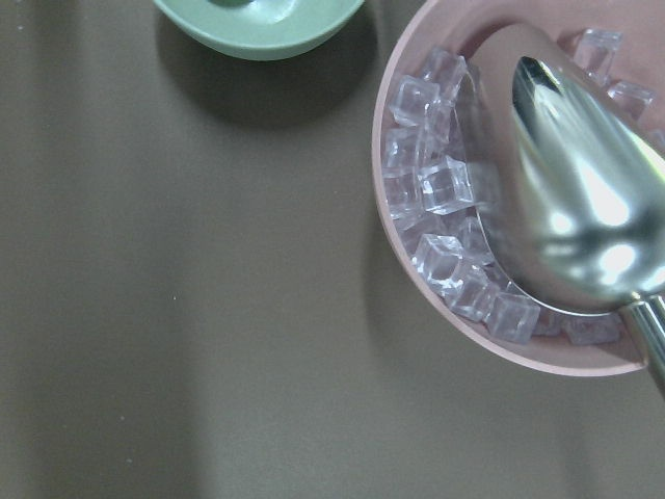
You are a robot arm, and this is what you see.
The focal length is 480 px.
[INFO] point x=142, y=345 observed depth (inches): 11.2
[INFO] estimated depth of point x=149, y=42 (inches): 11.6
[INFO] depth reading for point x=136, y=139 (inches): 11.4
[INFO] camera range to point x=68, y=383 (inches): 11.0
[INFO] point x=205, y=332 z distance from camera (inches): 11.4
